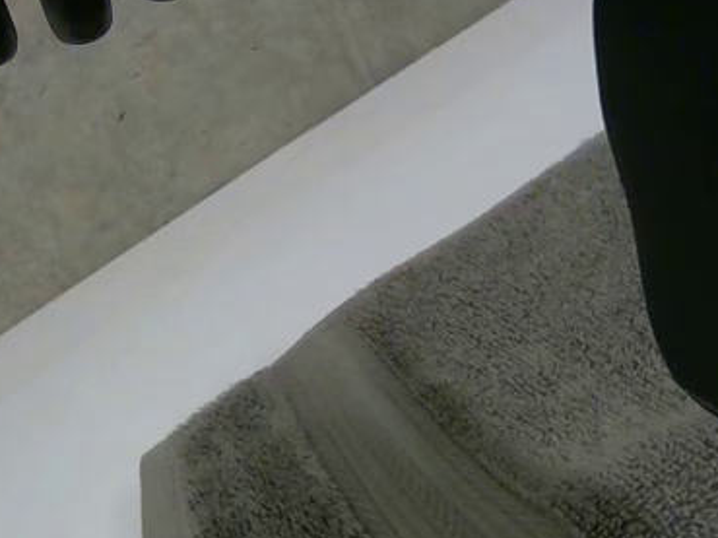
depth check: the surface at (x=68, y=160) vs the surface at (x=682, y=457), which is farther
The surface at (x=68, y=160).
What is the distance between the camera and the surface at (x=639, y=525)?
19.5 centimetres.
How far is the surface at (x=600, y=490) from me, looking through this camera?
20.9 centimetres.
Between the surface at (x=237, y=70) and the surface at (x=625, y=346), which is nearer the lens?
The surface at (x=625, y=346).
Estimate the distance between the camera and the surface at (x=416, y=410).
26.8 centimetres.
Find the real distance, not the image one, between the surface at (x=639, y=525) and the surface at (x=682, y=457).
2.4 centimetres.
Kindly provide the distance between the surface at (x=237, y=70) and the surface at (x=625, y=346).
49.9 centimetres.
